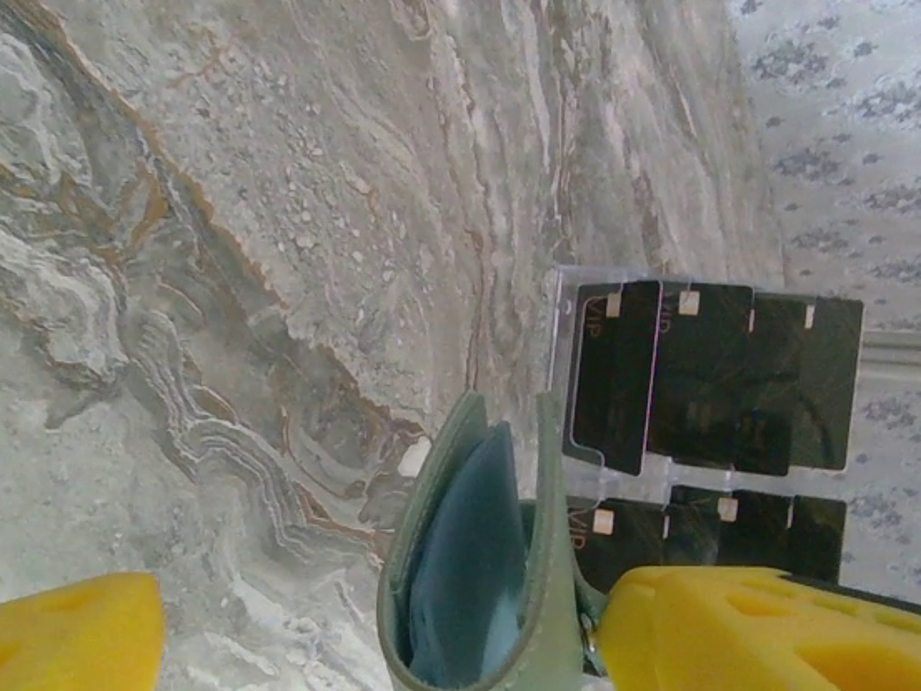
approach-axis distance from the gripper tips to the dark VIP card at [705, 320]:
0.223 metres
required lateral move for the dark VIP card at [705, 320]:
Right
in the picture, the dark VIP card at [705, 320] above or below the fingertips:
Above
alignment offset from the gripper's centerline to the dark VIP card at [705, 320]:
Right 0.144 metres, down 0.044 metres
